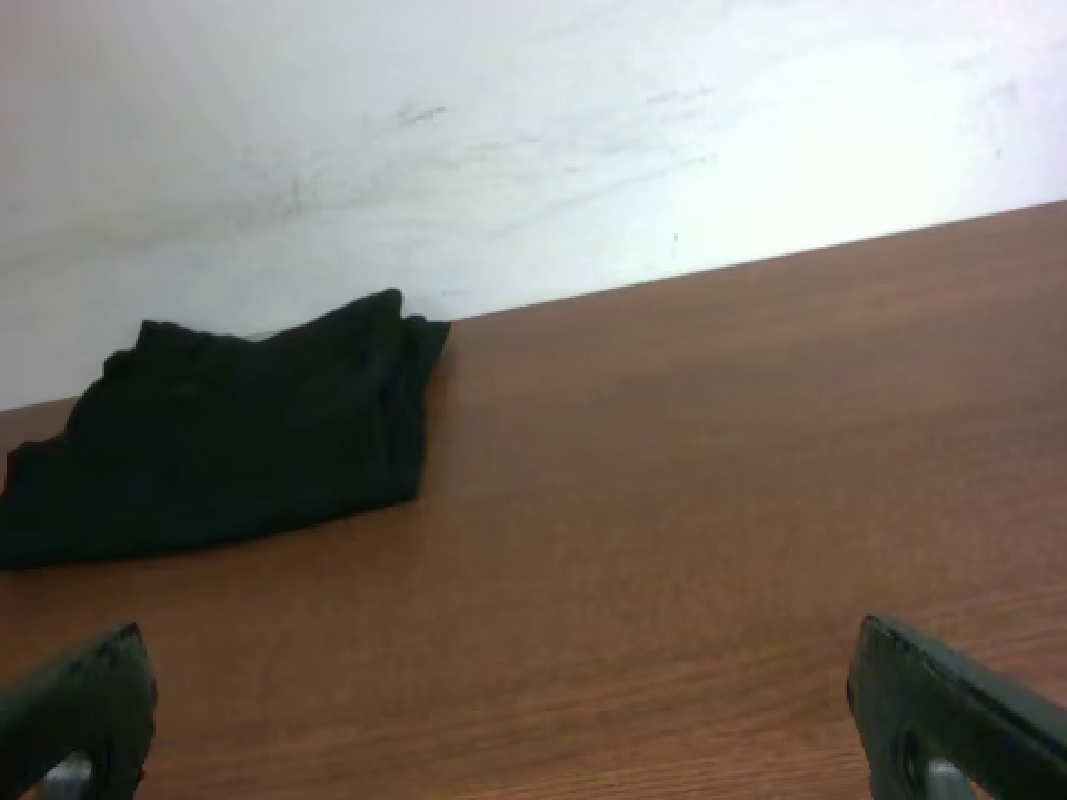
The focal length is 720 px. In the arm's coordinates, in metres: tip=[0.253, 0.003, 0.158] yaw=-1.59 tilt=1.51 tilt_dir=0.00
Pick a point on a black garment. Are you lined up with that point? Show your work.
Black garment: pixel (234, 441)
Where the gripper would land if lowered vertically: below the image
Gap right in the image ~ -0.216 m
Gap up in the image ~ 0.340 m
Image right, in the arm's axes = (cos(yaw), sin(yaw)) = (cos(-1.59), sin(-1.59)) = (-0.019, -1.000)
Image up, in the arm's axes = (-sin(yaw), cos(yaw)) = (1.000, -0.019)
Move = gap right * image right + gap up * image up = -0.216 * (-0.019, -1.000) + 0.340 * (1.000, -0.019) = (0.344, 0.210) m
Goal = tip + move = (0.253, 0.003) + (0.344, 0.210) = (0.597, 0.213) m
Length of the move = sqrt(0.344**2 + 0.210**2) = 0.403 m
Lined up (within 0.02 m)? 0.403 >= 0.02, so no
